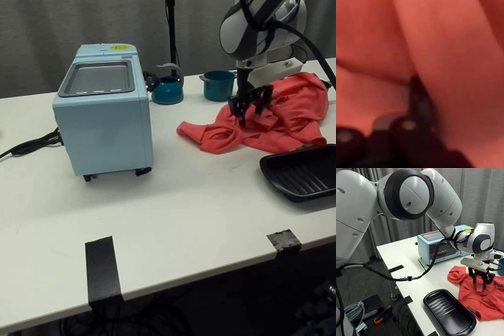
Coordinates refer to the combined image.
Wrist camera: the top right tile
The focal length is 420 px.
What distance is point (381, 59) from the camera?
0.153 metres

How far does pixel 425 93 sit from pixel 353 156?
0.043 m

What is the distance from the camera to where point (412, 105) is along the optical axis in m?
0.142

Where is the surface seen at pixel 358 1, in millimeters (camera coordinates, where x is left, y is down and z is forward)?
(23, -30, 153)

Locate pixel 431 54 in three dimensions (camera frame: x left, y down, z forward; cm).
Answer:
(-0.4, -1.0, 14.3)

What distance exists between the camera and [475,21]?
0.474 feet

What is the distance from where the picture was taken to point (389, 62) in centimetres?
15.4

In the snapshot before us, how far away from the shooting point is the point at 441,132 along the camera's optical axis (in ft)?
0.481

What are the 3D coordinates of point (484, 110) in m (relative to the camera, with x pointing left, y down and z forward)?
(-0.022, 0.009, 0.147)

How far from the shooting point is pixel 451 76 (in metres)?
0.145

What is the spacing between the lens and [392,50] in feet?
0.503

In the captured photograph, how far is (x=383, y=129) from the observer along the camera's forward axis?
140 millimetres

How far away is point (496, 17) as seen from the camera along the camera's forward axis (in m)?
0.170
